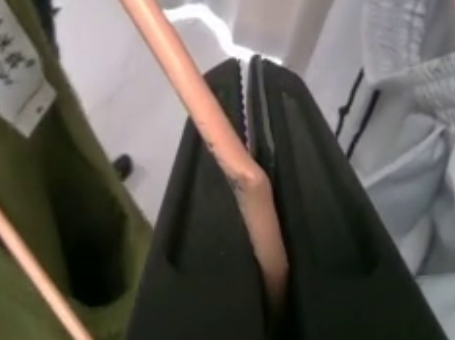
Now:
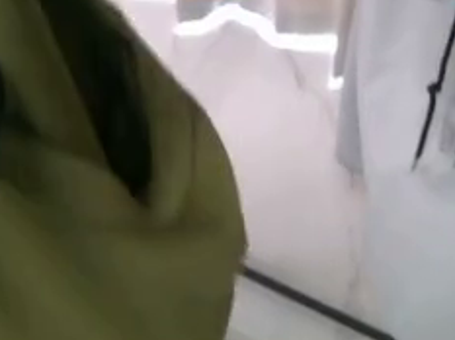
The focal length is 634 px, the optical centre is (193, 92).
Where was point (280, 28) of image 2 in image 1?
[235, 39]
